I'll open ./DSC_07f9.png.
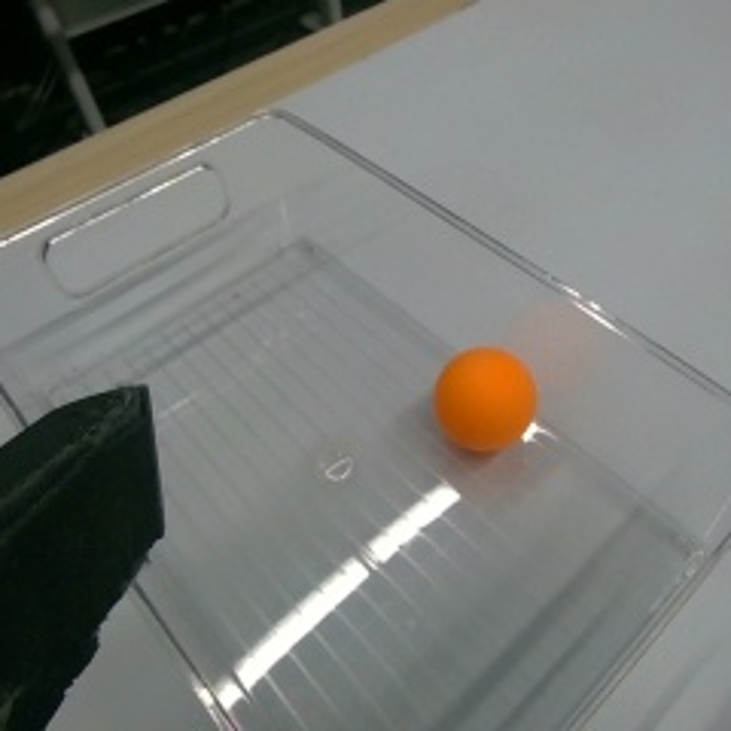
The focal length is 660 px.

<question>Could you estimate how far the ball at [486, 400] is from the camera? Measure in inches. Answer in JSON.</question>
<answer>{"value_in": 9.7}</answer>
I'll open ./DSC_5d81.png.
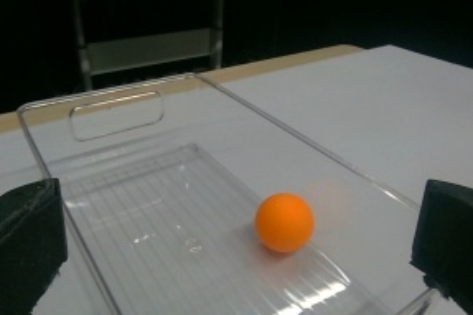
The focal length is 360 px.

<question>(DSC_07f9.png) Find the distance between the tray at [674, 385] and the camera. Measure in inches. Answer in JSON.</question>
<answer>{"value_in": 11.6}</answer>
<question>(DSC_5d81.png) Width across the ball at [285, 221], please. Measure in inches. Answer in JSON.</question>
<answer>{"value_in": 1.6}</answer>
